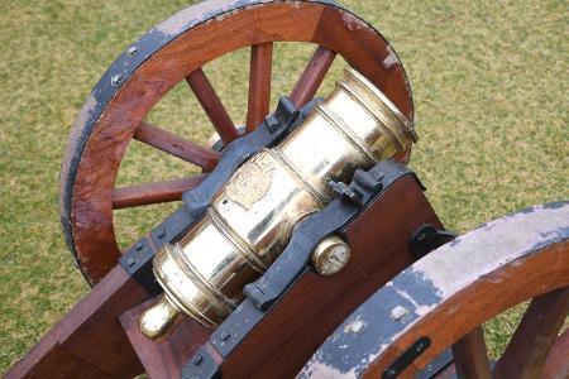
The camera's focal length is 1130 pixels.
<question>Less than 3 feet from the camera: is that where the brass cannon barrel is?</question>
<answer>no</answer>
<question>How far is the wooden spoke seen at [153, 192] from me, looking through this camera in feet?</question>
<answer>7.5 feet</answer>
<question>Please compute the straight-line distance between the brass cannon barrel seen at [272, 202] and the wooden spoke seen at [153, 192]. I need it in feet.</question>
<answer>1.3 feet</answer>
